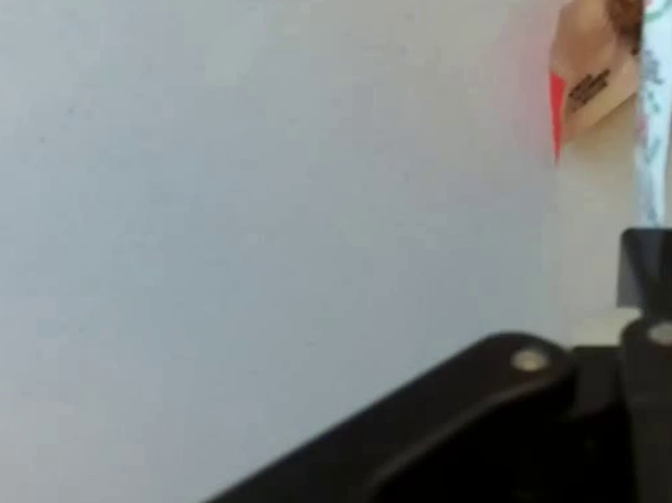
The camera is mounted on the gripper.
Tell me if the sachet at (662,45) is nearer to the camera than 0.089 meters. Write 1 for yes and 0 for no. 0
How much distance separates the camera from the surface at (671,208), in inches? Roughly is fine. Approximately 10 inches.
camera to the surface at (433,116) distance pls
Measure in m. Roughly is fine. Approximately 0.24 meters.
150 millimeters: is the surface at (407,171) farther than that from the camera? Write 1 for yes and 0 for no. 1
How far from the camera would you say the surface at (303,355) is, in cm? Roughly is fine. Approximately 26 centimeters.
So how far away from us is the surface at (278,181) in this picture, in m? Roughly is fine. Approximately 0.24 meters.
